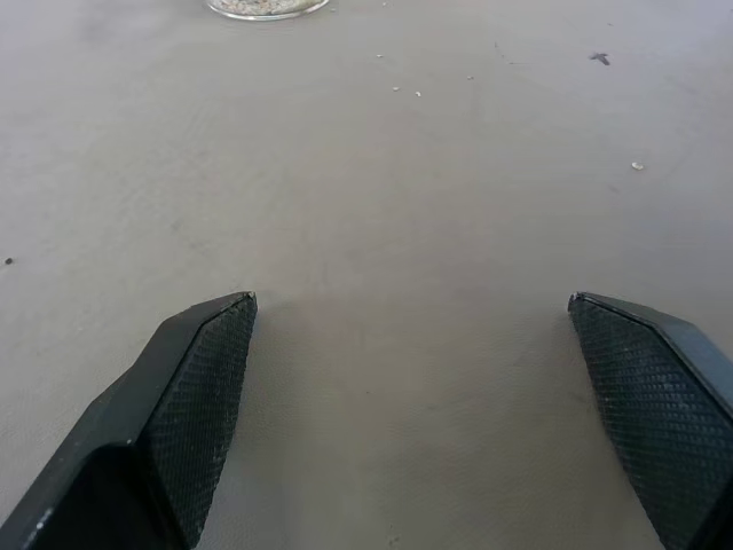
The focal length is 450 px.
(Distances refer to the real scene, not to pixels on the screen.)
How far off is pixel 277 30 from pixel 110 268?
0.12m

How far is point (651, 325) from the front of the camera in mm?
74

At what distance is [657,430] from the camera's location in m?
0.07

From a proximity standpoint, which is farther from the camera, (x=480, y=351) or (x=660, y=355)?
(x=480, y=351)

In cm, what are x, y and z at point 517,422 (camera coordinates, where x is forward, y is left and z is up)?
(8.9, -3.0, -2.8)

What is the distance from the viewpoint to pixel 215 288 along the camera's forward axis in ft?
0.35

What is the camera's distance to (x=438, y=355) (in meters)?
0.10

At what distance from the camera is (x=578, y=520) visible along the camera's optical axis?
0.08 metres

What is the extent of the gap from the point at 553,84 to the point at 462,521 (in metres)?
0.14

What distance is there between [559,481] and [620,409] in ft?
0.06

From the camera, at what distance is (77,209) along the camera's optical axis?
0.409 ft

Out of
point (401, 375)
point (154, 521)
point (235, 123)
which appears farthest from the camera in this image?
point (235, 123)

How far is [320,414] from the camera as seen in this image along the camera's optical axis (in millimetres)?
90

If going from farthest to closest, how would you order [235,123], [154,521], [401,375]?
[235,123], [401,375], [154,521]

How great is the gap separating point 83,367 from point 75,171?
0.07 m

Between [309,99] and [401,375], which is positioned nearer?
[401,375]

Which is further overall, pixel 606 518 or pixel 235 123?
pixel 235 123

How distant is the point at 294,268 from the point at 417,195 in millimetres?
39

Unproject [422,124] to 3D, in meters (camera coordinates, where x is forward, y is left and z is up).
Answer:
(0.141, -0.017, 0.048)

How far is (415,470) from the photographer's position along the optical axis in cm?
8.4

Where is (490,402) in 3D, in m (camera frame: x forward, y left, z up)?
(0.091, -0.025, -0.025)

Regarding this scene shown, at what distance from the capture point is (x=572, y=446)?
86 mm

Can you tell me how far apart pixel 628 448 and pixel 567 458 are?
11 millimetres
